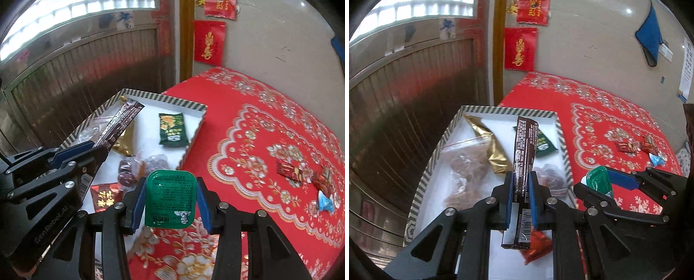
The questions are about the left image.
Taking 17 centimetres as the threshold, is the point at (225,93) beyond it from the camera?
Yep
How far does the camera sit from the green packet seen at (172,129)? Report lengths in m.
Approximately 0.247 metres
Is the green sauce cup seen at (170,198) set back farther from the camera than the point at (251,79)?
Nope
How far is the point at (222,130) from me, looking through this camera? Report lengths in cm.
Approximately 26.4 centimetres
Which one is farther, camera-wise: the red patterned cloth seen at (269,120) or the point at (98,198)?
The red patterned cloth seen at (269,120)
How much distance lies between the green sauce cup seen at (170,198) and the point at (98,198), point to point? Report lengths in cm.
Approximately 11.7 centimetres
